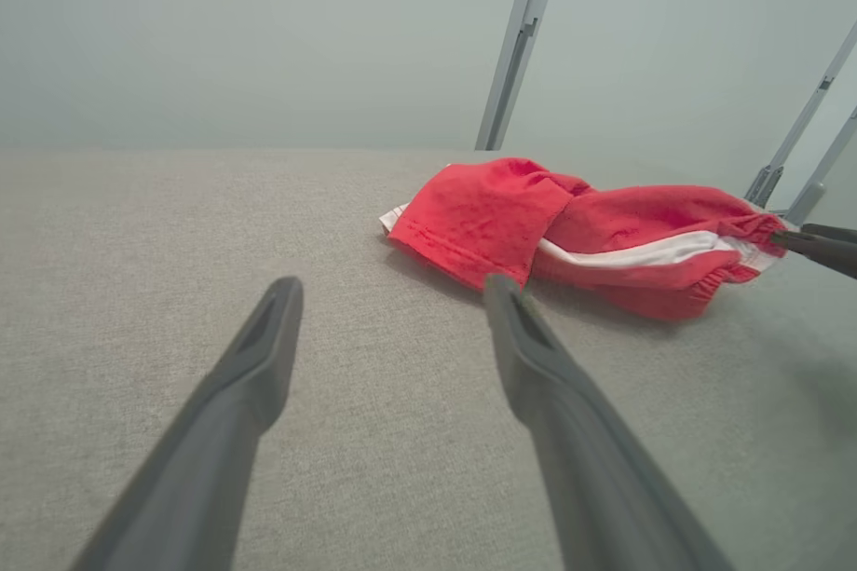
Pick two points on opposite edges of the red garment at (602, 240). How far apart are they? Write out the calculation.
Real span ≈ 24.4 cm
Edges: (398, 209), (766, 266)
Span in pixels = √((766 − 398)² + (266 − 209)²) = 372 px
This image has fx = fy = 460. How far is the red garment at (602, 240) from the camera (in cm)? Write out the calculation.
Depth = focal length × real span ÷ span in pixels = 460 × 24.4 ÷ 372 = 30.2 cm
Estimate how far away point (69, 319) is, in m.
0.22
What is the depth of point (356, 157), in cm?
46.6
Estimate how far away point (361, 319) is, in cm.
25.8
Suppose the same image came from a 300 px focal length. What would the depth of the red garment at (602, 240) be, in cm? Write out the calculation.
Depth = focal length × real span ÷ span in pixels = 300 × 24.4 ÷ 372 = 19.7 cm
